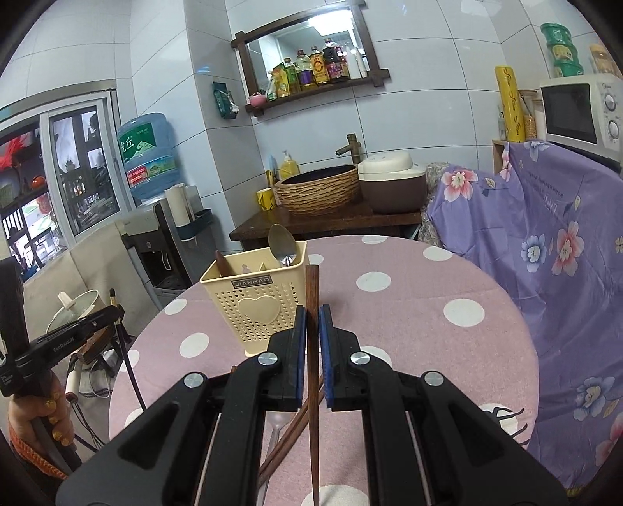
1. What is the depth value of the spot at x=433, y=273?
43.6 centimeters.
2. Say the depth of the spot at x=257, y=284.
28.2 centimeters.
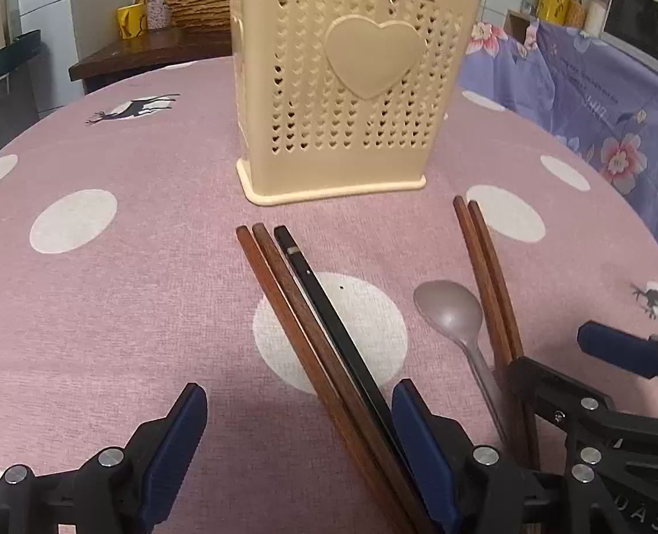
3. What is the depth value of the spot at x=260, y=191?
21.5 centimeters.
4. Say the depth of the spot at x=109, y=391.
12.3 centimeters.
